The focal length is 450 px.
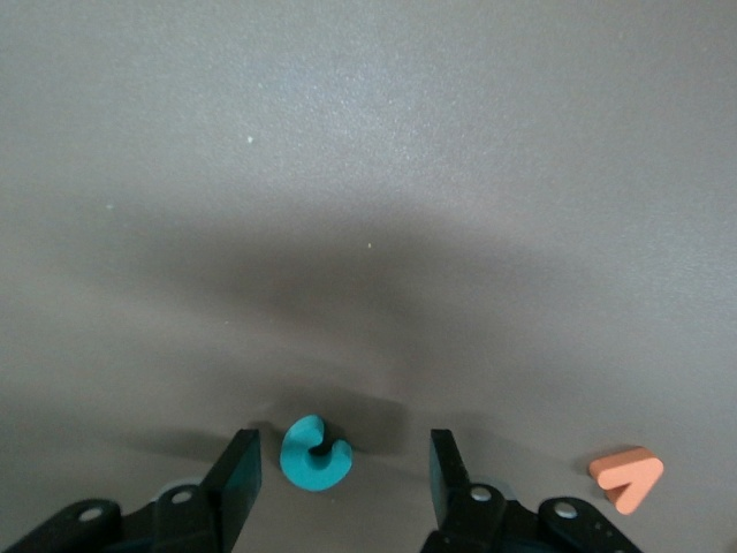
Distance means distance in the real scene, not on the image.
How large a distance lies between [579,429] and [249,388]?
12.4cm

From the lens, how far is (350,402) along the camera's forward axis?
160 mm

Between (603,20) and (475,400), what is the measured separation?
133 mm

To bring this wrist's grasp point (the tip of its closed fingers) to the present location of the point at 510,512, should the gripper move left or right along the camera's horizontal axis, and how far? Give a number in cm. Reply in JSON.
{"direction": "right", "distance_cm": 4.6}

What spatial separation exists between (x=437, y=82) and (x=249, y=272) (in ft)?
0.281

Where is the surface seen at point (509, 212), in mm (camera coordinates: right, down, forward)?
(46, -23, 150)

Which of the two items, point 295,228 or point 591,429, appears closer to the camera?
point 295,228

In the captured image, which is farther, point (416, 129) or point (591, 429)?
point (591, 429)

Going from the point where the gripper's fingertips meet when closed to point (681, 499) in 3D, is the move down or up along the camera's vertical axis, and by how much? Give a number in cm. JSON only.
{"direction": "down", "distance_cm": 2.6}

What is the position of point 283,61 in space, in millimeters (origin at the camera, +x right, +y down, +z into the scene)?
(-27, -67, 135)

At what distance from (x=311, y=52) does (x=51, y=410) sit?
5.84 inches

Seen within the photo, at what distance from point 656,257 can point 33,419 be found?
22.5 cm

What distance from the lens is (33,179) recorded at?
137mm

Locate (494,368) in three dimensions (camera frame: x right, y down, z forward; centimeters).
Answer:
(4.4, 3.1, 16.1)

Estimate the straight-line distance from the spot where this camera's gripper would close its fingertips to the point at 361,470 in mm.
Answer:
10

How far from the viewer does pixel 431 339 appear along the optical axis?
0.516 feet

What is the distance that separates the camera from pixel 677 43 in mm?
142

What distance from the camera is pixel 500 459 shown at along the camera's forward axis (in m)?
0.169

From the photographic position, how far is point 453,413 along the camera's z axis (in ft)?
0.537

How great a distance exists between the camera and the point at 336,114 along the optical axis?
0.458ft

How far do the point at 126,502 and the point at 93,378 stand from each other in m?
0.049

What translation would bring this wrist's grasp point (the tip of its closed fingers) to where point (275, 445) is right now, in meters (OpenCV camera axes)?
(-0.025, -0.003, -0.003)

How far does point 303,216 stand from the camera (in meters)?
0.145

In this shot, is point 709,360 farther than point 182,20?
Yes

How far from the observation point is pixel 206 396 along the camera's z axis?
156 mm
